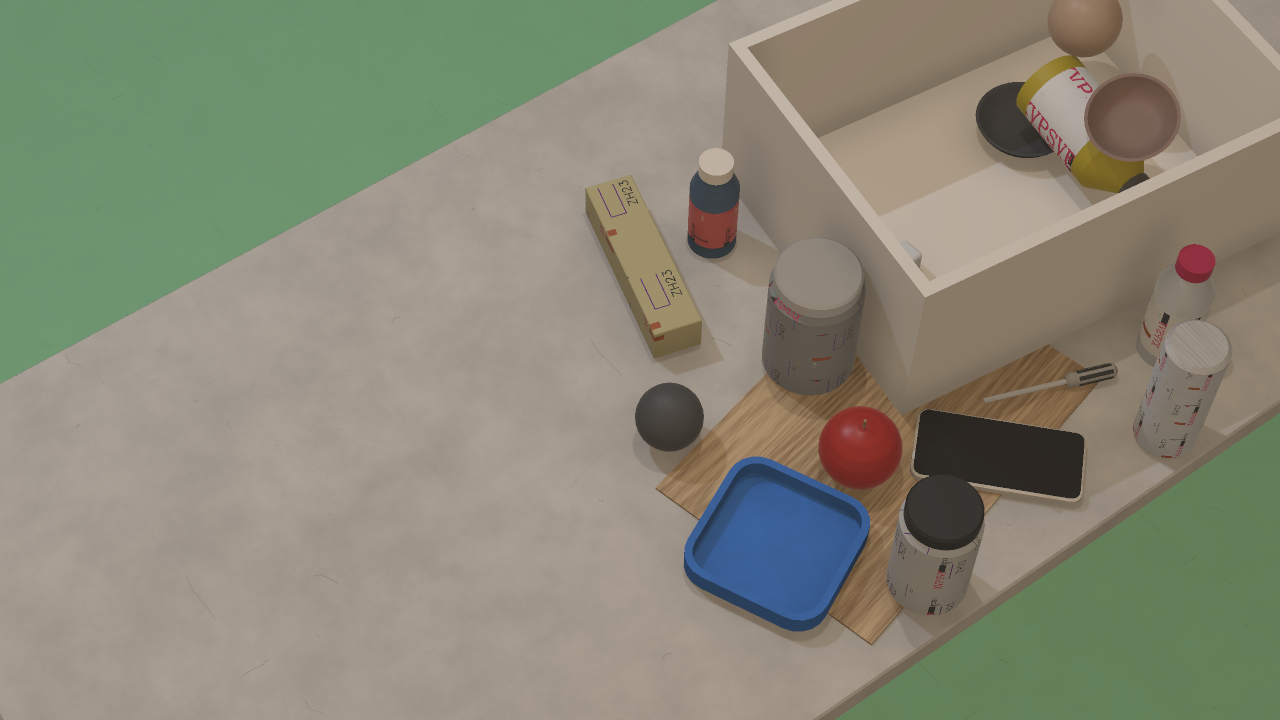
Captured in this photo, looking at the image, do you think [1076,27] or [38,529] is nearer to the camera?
[38,529]

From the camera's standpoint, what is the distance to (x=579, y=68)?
2.93 meters

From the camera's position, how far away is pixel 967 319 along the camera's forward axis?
1.74 metres

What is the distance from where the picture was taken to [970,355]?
1798mm

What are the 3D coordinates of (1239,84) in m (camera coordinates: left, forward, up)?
(-0.518, 1.870, 0.238)

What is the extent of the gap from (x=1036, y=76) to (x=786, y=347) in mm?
361

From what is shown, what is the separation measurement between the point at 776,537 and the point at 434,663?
0.29 metres

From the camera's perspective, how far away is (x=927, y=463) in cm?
178.2

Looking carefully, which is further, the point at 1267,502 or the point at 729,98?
the point at 1267,502

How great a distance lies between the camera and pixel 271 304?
1879 mm

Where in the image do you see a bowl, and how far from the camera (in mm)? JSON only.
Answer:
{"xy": [1132, 117], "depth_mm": 1870}

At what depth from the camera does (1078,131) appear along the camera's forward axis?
1.89m

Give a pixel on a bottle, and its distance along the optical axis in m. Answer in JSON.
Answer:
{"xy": [1065, 125], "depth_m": 1.894}

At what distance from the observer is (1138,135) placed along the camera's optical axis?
1.86 meters

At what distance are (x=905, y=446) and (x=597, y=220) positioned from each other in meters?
0.34

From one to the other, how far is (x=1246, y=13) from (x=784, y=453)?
68.1 cm

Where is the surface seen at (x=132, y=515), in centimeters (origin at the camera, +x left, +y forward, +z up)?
(41.2, 176.0, -12.6)

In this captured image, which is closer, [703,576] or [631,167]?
[703,576]

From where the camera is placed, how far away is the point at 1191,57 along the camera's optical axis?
1918 millimetres
